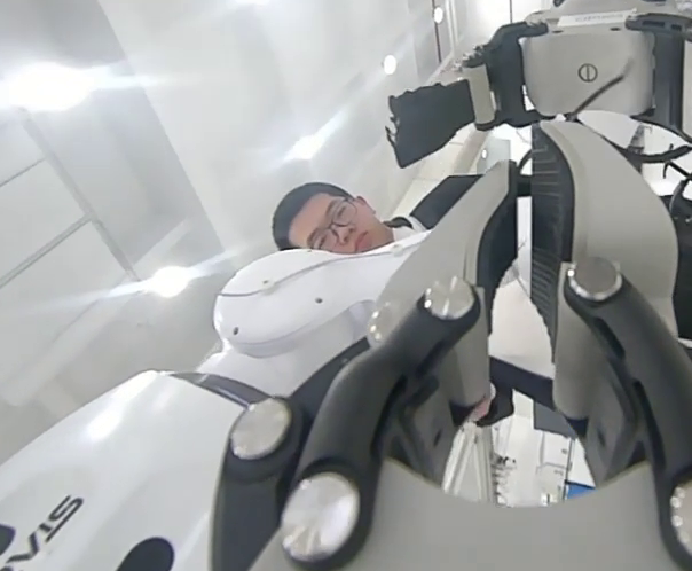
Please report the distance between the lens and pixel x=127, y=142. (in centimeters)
362.2 cm.
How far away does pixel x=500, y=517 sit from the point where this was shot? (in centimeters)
6.6 cm.
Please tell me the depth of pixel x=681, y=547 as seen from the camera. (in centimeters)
5.6 cm.
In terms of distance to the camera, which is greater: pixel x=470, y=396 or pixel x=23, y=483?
Pixel x=23, y=483.
